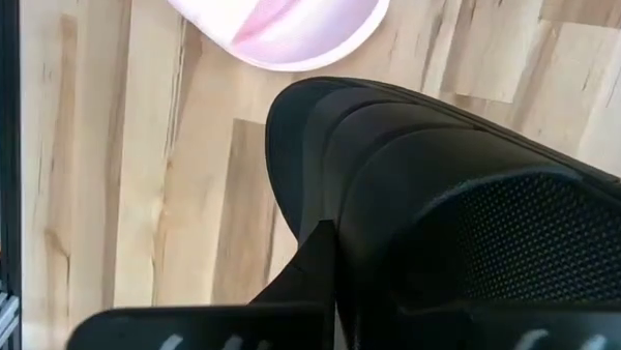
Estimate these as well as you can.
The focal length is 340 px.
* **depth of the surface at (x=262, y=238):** 25.3 cm
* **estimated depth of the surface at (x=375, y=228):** 8.0 cm
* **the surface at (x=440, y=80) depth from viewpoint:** 20.9 cm
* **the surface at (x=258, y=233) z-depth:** 25.3 cm
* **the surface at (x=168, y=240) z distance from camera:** 27.0 cm
